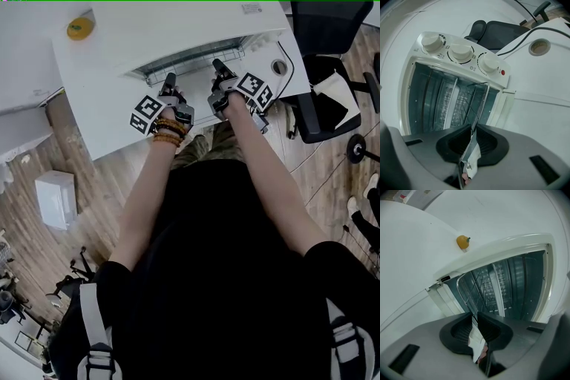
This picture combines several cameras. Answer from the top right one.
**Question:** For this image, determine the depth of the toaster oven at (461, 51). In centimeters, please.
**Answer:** 8 centimeters

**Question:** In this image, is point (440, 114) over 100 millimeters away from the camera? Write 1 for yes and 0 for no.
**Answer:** 1

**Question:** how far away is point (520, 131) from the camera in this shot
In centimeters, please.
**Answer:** 8 centimeters

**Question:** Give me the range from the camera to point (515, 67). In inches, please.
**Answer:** 6 inches

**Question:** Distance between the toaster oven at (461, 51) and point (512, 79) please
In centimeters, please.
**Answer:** 15 centimeters

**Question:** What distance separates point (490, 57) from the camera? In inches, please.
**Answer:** 4 inches

